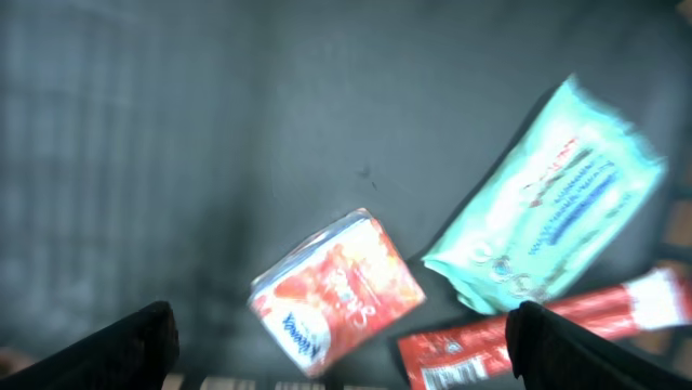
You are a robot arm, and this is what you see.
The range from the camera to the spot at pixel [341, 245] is 16.4 centimetres.
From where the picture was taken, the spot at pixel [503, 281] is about 18.6 centimetres away.
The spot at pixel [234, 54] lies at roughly 16.4 centimetres from the camera.
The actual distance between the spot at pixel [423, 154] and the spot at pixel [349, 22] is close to 7.4 centimetres.
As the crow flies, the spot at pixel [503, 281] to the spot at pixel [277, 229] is 12.2 centimetres.
